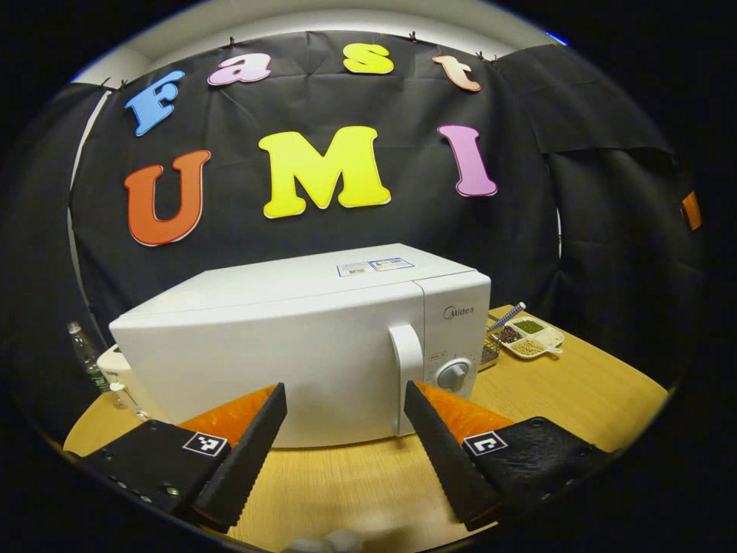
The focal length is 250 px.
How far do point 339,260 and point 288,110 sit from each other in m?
0.59

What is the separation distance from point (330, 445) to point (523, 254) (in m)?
0.84

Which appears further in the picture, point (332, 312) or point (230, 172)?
point (230, 172)

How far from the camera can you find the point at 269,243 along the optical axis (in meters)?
0.59

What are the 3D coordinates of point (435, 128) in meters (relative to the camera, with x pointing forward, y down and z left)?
(0.642, -0.543, -0.229)

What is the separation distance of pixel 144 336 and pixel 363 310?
21.2 centimetres

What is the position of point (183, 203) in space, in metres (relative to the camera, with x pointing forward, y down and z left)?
(0.494, -0.229, 0.491)

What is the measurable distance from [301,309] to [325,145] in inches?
23.68

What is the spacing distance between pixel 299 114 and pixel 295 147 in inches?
5.50

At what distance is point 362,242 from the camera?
0.65 meters

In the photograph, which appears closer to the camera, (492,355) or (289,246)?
(492,355)

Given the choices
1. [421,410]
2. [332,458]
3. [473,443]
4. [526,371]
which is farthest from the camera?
[526,371]

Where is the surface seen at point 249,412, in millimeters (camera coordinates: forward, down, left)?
(94, 77, 58)

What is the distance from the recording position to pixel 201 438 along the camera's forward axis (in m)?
0.06

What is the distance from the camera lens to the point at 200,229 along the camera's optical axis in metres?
0.52

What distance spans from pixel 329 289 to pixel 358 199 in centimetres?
48.8

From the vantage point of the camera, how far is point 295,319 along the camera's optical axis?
18.0cm

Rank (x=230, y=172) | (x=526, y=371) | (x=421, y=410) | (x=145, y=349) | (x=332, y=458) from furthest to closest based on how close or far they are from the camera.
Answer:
(x=230, y=172), (x=526, y=371), (x=332, y=458), (x=145, y=349), (x=421, y=410)

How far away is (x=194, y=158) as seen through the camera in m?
0.48

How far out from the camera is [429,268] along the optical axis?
0.828 ft

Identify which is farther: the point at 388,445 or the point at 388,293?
the point at 388,445

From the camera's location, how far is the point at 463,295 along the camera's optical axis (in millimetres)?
203

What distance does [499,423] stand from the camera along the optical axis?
0.262 ft
